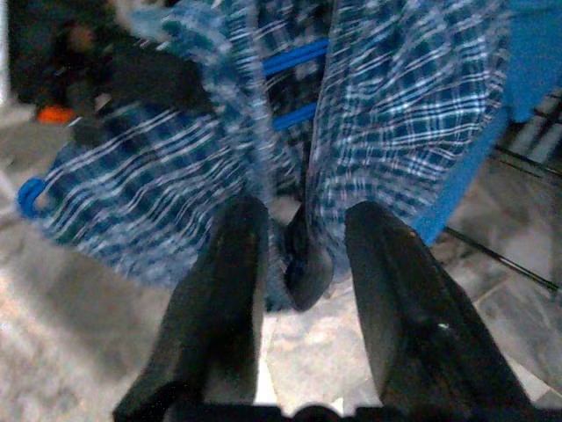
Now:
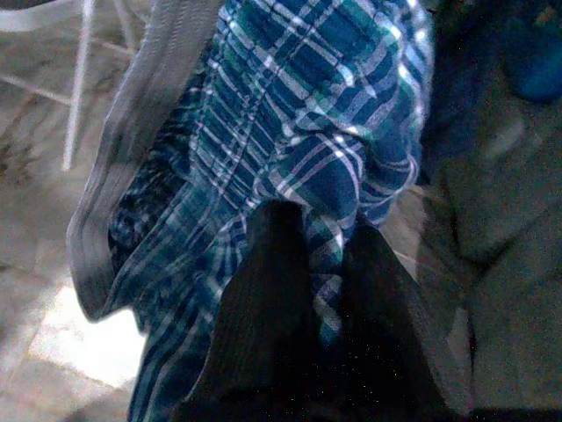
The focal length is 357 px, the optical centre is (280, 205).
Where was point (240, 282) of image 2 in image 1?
on the gripper
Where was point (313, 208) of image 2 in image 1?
moved
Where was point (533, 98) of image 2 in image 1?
out of view
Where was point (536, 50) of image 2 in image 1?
out of view
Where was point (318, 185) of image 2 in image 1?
moved
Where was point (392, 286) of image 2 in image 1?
on the gripper
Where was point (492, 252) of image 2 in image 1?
out of view
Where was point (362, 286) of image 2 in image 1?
on the gripper
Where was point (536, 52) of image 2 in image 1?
out of view
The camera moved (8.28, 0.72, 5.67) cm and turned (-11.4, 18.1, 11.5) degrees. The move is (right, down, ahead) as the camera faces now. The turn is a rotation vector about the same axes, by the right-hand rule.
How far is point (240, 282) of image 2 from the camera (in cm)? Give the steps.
Same point in image 1: it moves with the camera, so can't triangulate
Depth by eye ≈ 6.0 cm
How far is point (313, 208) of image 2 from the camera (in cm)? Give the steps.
Same point in image 1: it moved, so can't triangulate
Depth by eye ≈ 7.1 cm
